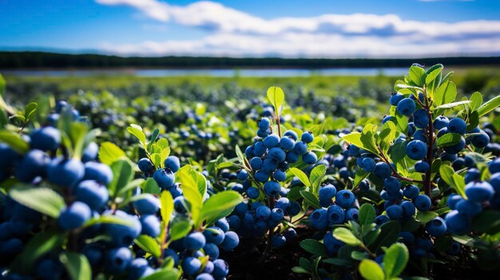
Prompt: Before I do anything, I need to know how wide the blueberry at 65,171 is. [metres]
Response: My estimate is 0.014 m.

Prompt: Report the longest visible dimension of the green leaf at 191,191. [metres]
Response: About 0.030 m.

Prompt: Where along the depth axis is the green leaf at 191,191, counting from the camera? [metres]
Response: That's 0.199 m.

